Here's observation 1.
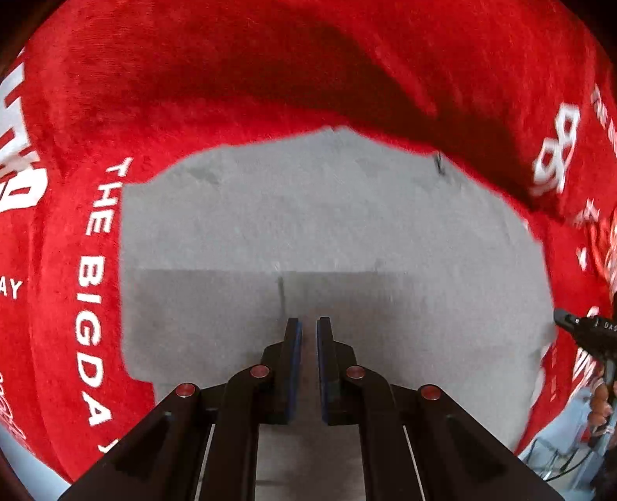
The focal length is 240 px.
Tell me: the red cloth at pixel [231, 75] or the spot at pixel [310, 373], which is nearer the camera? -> spot at pixel [310, 373]
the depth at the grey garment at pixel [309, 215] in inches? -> 7.8
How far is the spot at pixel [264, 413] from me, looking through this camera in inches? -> 2.6
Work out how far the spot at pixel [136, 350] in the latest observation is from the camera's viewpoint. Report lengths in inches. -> 5.8
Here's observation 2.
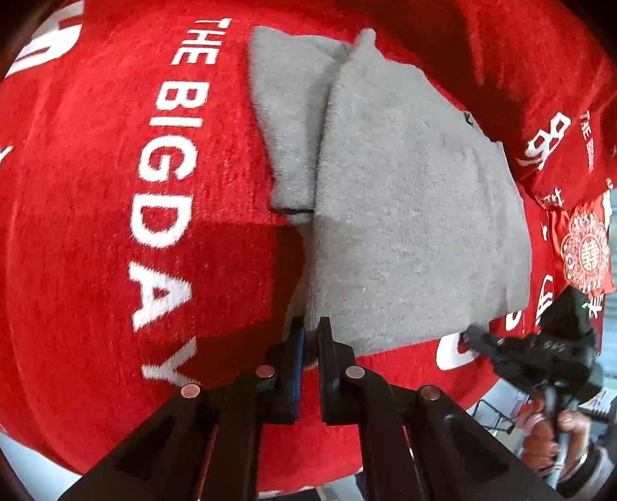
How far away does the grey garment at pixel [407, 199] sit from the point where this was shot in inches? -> 6.9
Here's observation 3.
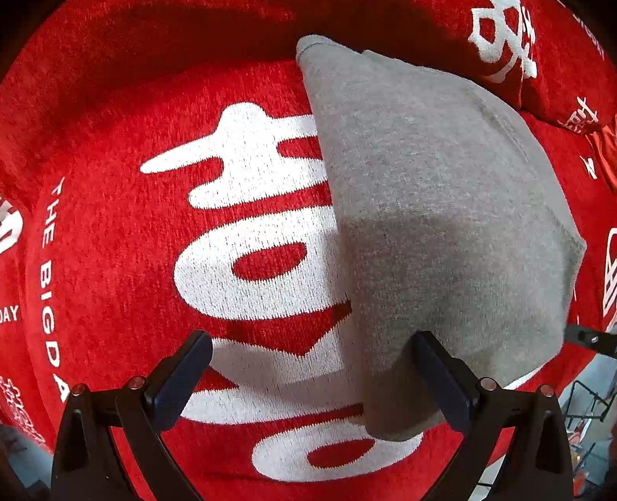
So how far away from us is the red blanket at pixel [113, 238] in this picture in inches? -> 6.0
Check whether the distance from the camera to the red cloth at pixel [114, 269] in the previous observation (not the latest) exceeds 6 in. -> no
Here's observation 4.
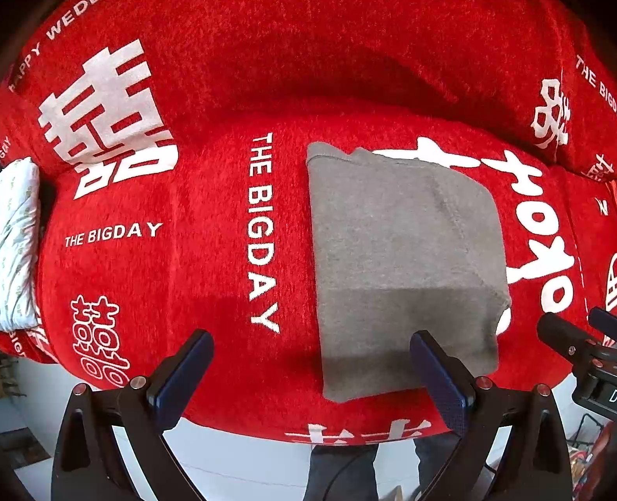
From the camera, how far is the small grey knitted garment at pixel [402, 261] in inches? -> 9.6
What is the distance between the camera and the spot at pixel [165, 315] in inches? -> 12.6
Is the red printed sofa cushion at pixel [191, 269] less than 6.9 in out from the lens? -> no
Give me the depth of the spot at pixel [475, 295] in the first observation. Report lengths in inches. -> 7.8
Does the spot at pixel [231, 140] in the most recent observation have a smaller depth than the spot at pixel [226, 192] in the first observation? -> no
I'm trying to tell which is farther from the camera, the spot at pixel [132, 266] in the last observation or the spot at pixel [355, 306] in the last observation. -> spot at pixel [132, 266] in the last observation
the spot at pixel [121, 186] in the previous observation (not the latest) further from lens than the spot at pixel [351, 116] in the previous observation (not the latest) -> yes
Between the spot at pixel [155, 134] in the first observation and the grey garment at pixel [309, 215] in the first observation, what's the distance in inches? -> 8.1
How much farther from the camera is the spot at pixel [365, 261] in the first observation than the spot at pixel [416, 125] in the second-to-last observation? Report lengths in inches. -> 2.2
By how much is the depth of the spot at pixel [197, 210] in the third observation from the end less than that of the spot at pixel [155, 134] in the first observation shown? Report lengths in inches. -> 3.5
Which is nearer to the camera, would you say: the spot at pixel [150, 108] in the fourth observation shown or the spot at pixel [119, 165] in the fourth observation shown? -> spot at pixel [150, 108] in the fourth observation shown
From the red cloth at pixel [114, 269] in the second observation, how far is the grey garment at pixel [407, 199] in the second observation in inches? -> 8.1
